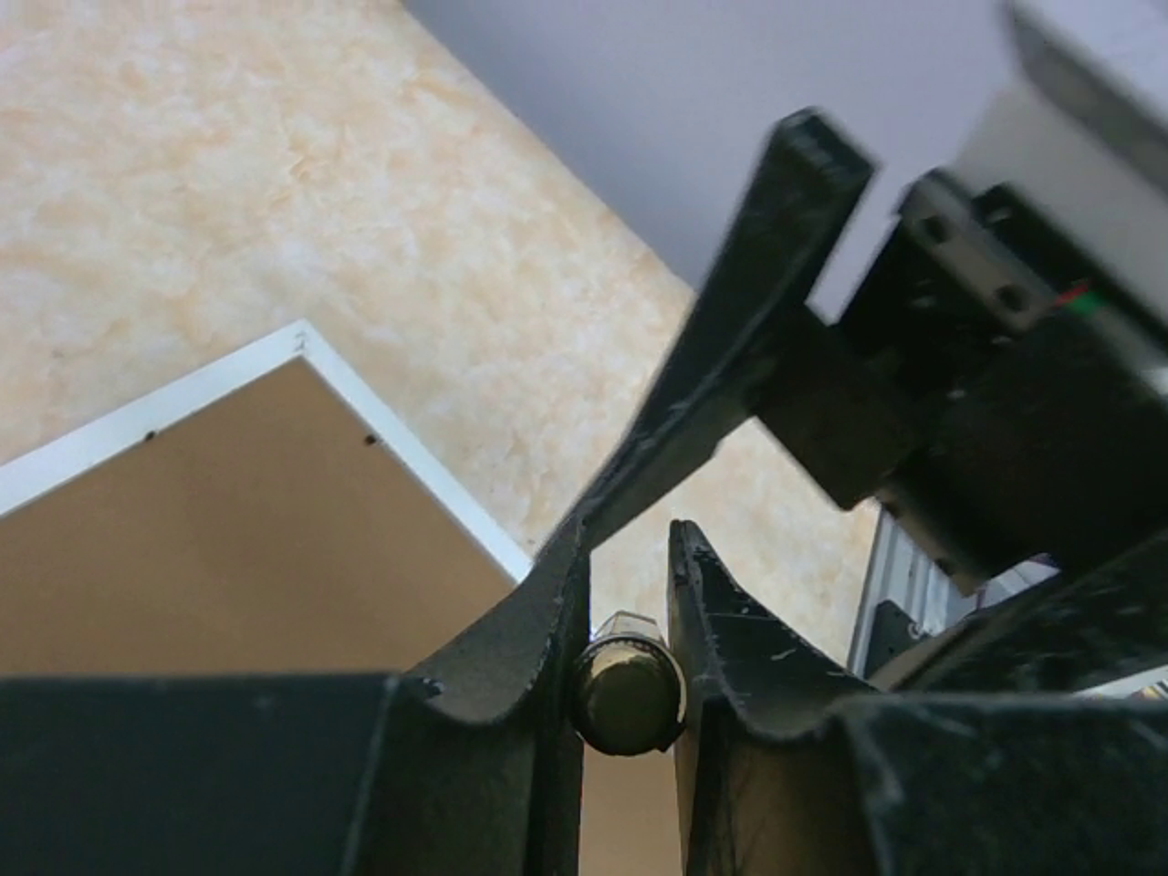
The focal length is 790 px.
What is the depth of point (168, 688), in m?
0.034
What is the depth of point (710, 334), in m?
0.174
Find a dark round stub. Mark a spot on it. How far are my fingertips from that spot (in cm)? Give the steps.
Where the fingertips would meet: at (633, 541), depth ≈ 14.9 cm
Dark round stub: at (628, 683), depth ≈ 9.8 cm
Forward = object depth - fingertip depth = 9.8 - 14.9 = -5.1 cm
Right of the fingertips ≈ -0.1 cm
Down from the fingertips ≈ 1.1 cm
Distance = sqrt(forward^2 + right^2 + down^2) = sqrt((-5.1)^2 + (-0.1)^2 + 1.1^2) = 5.2 cm
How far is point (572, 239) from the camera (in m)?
0.661
